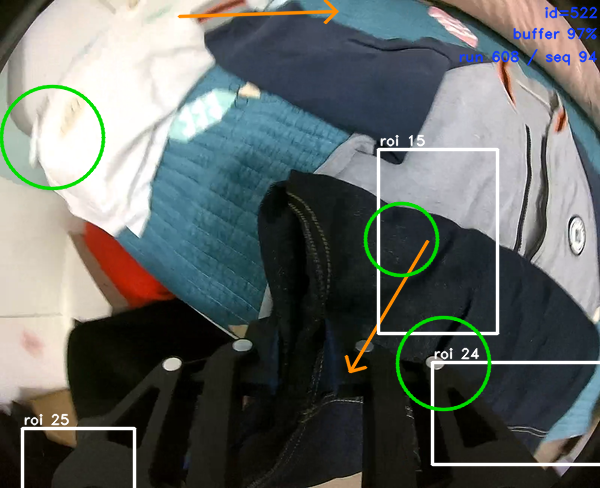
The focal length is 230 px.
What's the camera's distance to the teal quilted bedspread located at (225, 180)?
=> about 23.7cm
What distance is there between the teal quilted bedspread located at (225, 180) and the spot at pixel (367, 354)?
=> about 22.3cm
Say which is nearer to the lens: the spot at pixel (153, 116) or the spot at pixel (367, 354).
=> the spot at pixel (367, 354)
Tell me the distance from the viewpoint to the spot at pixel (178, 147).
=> about 25.1cm
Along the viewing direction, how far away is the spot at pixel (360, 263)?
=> about 16.5cm
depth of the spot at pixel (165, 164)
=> about 25.4cm
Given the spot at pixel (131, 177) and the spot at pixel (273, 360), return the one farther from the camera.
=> the spot at pixel (131, 177)
